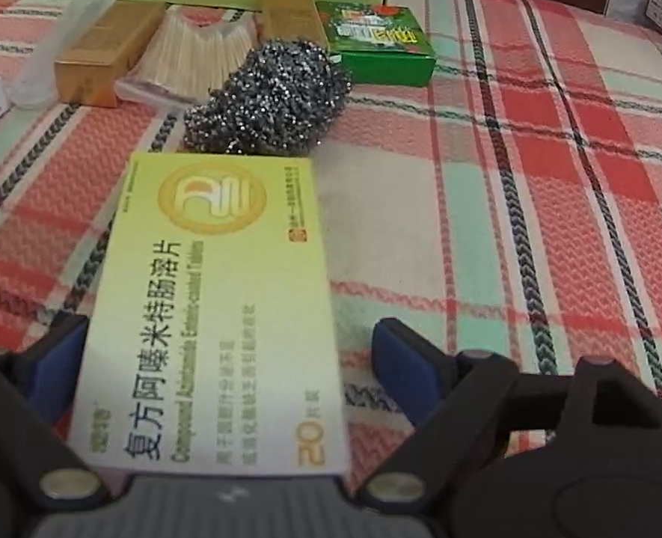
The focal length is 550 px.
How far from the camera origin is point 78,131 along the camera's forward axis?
0.224 metres

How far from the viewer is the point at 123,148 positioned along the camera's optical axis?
8.71 inches

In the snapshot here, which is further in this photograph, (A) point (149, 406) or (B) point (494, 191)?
(B) point (494, 191)

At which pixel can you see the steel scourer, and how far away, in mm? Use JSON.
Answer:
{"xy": [268, 100], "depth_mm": 209}

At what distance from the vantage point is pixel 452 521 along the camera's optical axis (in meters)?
0.056

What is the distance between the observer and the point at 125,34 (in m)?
0.242

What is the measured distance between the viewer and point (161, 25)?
0.870ft

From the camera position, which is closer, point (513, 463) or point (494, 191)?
point (513, 463)

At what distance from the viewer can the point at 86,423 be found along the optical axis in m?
0.119

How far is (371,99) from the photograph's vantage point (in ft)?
0.912

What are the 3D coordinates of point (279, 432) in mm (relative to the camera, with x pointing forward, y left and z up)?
(129, 11, -39)

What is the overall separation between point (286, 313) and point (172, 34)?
188 millimetres

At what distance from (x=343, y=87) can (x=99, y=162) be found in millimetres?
109

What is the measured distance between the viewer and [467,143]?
0.856ft

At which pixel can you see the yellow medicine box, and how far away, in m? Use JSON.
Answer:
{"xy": [216, 303], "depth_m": 0.151}

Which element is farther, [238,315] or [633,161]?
[633,161]

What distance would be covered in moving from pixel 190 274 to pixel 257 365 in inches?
1.41

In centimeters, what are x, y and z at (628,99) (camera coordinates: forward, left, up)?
(31.7, -20.1, 10.1)

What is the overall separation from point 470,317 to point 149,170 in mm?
123
